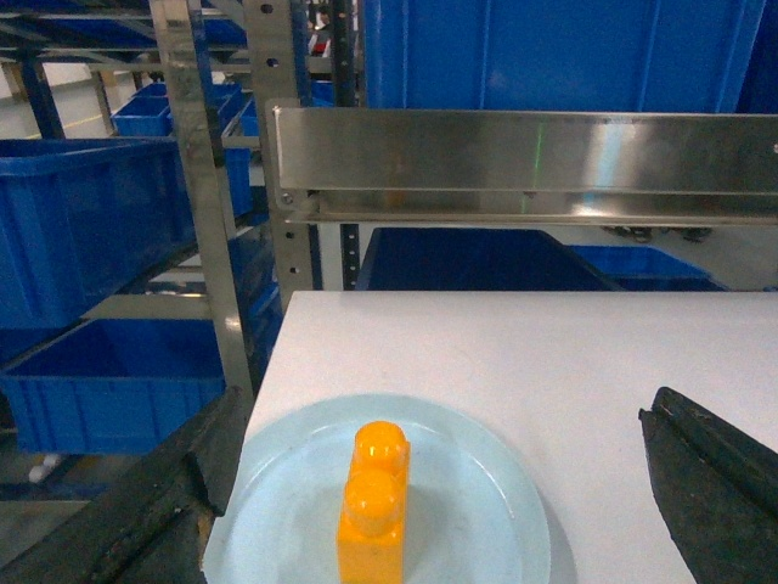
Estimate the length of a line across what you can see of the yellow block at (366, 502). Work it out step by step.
Real size ≈ 3.0 cm
Edges: (343, 501), (406, 504)
Size in pixels = √((406 − 343)² + (504 − 501)²) = 63 px
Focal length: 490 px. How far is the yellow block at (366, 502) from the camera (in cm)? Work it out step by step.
Depth = focal length × real size ÷ size in pixels = 490 × 3.0 ÷ 63 = 23.3 cm
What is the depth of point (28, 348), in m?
0.871
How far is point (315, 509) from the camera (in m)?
0.272
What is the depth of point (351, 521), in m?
0.224
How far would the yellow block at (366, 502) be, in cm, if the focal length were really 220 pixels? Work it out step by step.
Depth = focal length × real size ÷ size in pixels = 220 × 3.0 ÷ 63 = 10.5 cm
